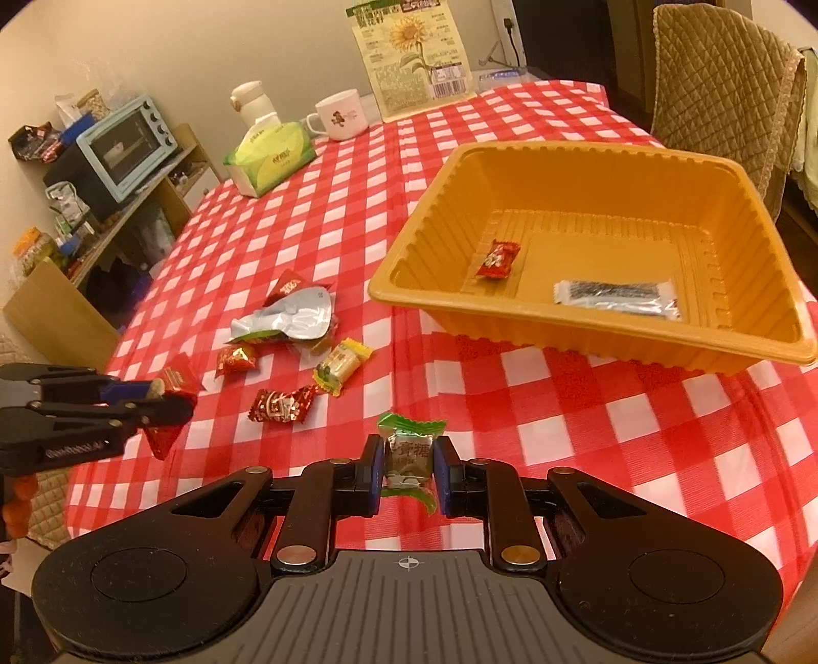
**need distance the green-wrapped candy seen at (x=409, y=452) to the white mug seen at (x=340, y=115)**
25.7 inches

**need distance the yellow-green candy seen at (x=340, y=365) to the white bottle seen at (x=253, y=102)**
24.8 inches

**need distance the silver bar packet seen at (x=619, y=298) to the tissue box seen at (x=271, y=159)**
22.3 inches

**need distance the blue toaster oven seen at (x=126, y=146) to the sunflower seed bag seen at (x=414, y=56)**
43.1 inches

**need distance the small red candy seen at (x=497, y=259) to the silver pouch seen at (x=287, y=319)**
6.9 inches

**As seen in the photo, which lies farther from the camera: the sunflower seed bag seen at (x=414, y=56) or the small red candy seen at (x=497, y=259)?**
the sunflower seed bag

